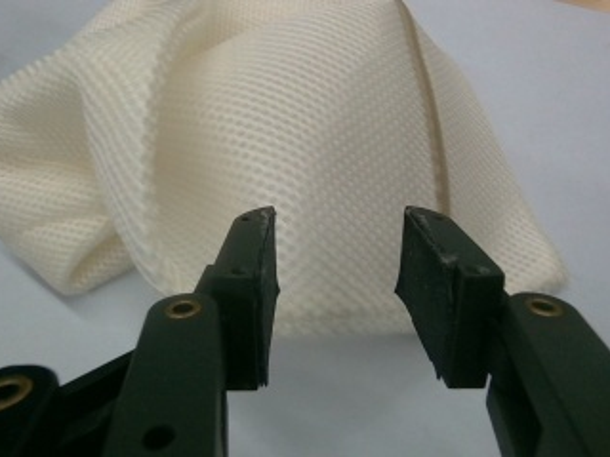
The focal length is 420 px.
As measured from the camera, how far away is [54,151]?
21.2 cm

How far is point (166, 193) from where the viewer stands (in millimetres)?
163

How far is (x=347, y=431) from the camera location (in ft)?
0.60

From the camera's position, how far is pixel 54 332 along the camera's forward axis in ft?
0.75

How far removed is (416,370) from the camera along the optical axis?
19.0 cm

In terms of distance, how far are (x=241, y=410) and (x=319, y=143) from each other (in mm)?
126

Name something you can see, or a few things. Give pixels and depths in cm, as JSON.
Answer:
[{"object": "cloth", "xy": [294, 122], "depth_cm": 16.5}]

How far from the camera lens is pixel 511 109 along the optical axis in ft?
0.84

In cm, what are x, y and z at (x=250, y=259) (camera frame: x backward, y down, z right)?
(-8.0, 0.6, -1.0)

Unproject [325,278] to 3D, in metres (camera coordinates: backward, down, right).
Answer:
(-0.149, 0.018, 0.007)

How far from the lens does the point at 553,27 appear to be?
0.934ft

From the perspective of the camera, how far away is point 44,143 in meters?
0.21

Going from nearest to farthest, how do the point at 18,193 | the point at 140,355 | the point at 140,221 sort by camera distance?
1. the point at 140,355
2. the point at 140,221
3. the point at 18,193

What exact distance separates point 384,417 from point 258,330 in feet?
0.44

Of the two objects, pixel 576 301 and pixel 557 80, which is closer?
pixel 576 301

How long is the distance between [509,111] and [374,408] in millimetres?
196

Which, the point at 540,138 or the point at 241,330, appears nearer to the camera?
the point at 241,330
